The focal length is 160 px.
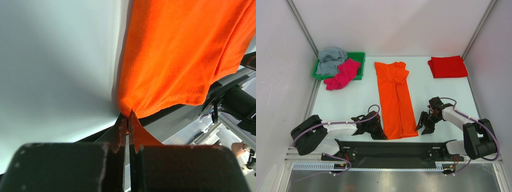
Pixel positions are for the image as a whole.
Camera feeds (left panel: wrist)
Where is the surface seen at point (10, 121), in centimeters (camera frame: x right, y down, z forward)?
(-6.2, 1.4, 8.0)

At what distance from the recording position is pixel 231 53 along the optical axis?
7.89 inches

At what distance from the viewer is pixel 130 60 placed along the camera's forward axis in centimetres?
10.4

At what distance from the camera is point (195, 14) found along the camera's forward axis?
118mm

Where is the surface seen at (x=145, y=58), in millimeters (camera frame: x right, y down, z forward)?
(11, -26, 112)

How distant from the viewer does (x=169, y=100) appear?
182mm

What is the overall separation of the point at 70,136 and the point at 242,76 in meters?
0.441

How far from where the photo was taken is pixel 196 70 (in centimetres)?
18.4

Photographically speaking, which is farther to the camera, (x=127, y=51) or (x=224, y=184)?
(x=127, y=51)

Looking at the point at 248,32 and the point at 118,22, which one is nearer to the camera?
the point at 118,22

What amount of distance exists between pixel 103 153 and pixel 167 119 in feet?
0.731

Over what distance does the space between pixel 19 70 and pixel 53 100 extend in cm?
2.6

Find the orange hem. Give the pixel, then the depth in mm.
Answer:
(180,52), 144 mm

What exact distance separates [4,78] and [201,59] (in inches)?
7.03

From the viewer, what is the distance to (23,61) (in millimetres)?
64

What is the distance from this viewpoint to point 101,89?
10.5 cm

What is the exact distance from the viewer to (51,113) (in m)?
0.093
